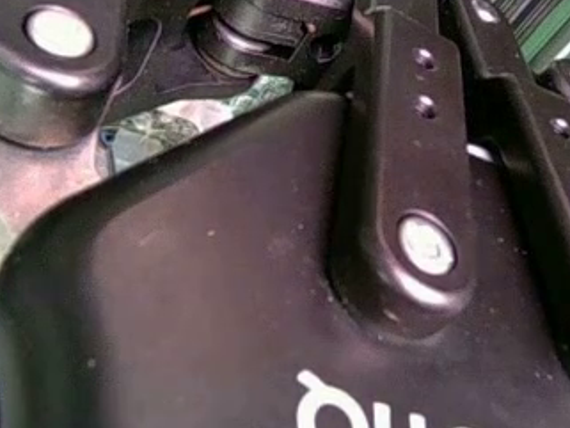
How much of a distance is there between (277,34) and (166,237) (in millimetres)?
55

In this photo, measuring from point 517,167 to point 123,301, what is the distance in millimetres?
52

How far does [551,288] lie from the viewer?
0.073 meters

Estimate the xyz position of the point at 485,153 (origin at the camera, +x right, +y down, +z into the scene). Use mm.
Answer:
(26, -8, 90)

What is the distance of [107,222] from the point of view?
5.8 centimetres

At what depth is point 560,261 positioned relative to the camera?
0.240 ft

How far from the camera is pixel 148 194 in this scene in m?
0.062

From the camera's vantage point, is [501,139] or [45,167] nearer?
[45,167]

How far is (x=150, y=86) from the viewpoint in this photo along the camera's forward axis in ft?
0.340

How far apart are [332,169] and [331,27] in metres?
0.041

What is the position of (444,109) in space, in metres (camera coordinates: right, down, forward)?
(0.018, -0.012, 0.080)

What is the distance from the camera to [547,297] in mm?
74

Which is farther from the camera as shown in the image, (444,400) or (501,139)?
(501,139)

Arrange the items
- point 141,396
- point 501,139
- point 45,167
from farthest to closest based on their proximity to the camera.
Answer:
point 501,139
point 45,167
point 141,396

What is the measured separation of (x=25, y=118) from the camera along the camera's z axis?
6.7 centimetres

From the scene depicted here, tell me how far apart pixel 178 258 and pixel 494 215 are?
4.0cm

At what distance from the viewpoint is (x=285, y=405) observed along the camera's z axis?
54mm

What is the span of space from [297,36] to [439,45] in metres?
0.025

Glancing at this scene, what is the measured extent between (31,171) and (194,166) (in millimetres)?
17

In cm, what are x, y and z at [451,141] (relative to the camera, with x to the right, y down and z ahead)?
(1.8, -0.8, 7.6)

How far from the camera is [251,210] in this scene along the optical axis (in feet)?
0.213

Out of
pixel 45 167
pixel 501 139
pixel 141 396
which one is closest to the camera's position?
pixel 141 396

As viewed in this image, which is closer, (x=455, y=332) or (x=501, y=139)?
(x=455, y=332)
